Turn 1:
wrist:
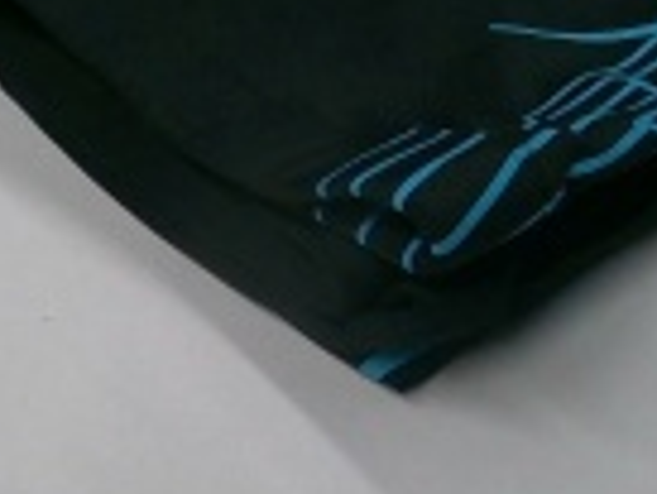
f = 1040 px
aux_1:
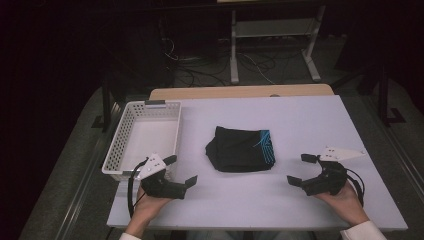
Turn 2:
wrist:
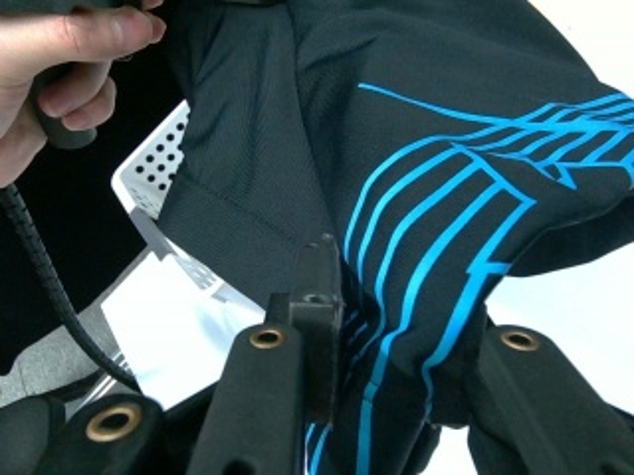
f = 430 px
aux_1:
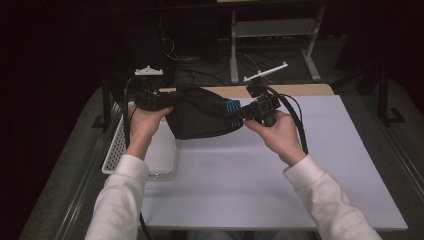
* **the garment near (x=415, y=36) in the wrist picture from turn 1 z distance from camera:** 0.236 meters
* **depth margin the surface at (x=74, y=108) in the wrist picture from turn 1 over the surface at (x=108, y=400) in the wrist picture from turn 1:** 0.037 meters
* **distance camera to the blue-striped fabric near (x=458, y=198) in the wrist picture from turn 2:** 0.094 meters
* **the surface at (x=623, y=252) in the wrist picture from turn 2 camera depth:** 0.275 meters
